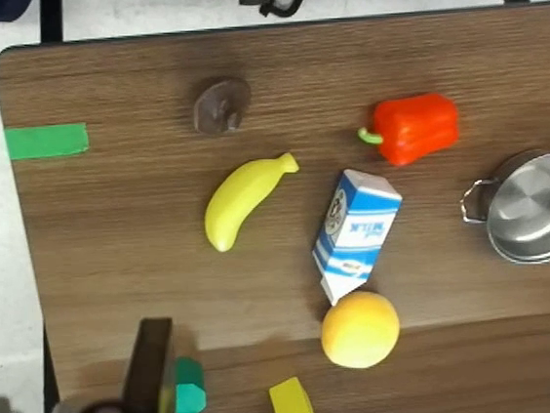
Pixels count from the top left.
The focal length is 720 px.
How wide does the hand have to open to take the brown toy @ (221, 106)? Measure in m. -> 0.041
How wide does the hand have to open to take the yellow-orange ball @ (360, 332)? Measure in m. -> 0.071
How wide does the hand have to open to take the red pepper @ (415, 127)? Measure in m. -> 0.050
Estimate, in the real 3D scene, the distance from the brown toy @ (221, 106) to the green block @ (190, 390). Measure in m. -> 0.257
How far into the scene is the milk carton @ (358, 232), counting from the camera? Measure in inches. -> 23.1
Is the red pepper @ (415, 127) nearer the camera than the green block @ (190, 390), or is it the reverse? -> red pepper
